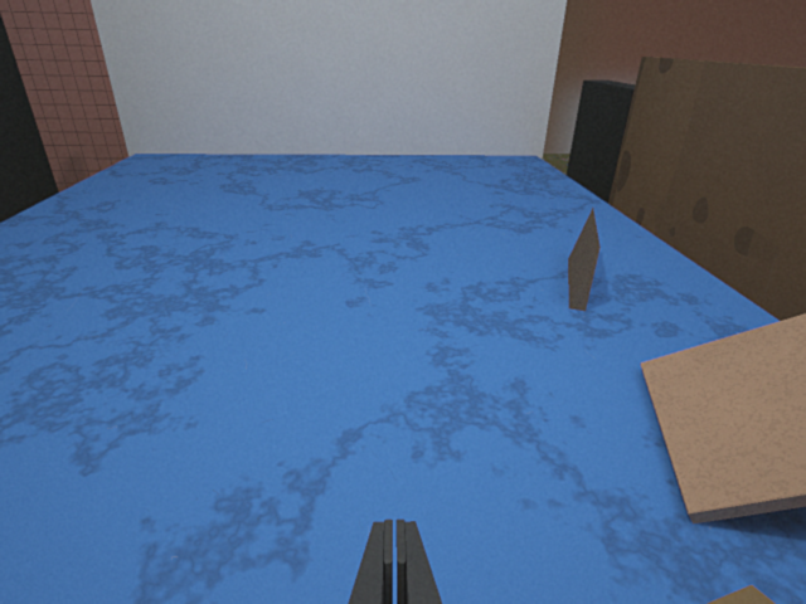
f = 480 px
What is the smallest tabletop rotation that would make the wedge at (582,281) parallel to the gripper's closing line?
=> about 72°
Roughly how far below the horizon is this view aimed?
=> about 29°
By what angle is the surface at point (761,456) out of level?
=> about 33°
